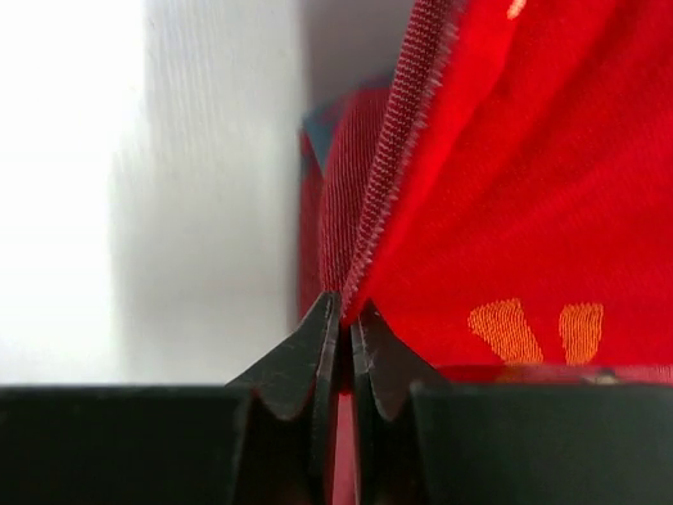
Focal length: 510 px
red cloth position in the image: (555,156)
lens-to-spot at (25,382) distance: 230 mm.
deeper object, the spot at (16,491) vs the spot at (189,303): The spot at (189,303).
